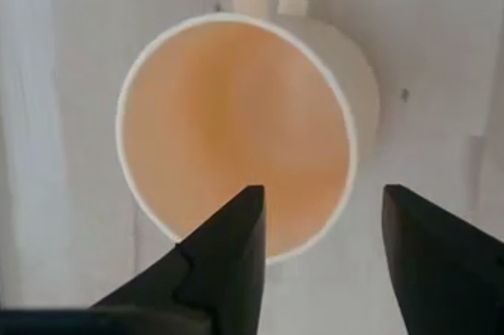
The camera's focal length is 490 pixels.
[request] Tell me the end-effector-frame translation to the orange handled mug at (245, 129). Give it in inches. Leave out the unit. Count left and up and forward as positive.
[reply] [1.2, -1.4, 5.7]
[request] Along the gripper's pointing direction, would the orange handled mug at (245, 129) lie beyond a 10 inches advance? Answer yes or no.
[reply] no
